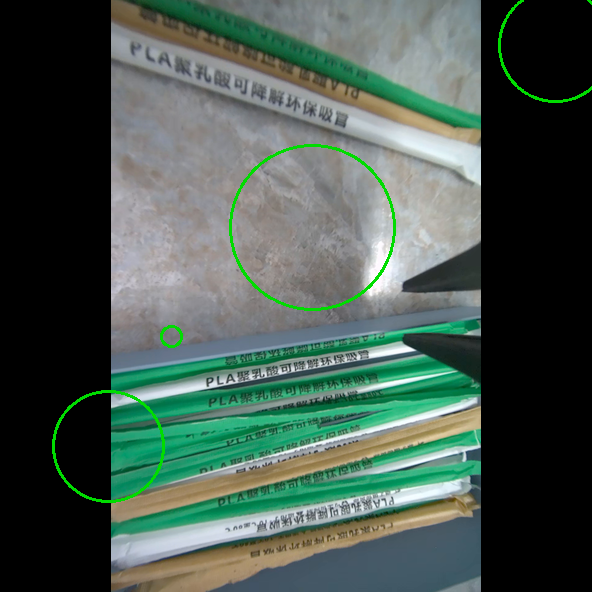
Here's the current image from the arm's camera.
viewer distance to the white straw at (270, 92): 10 cm
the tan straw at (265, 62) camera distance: 9 cm
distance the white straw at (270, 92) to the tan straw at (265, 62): 1 cm
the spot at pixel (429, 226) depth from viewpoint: 13 cm
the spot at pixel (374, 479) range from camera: 14 cm
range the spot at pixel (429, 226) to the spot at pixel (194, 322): 14 cm
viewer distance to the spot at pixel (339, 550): 14 cm
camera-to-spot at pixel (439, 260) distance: 8 cm
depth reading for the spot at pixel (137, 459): 11 cm
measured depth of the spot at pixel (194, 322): 12 cm
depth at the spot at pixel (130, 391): 11 cm
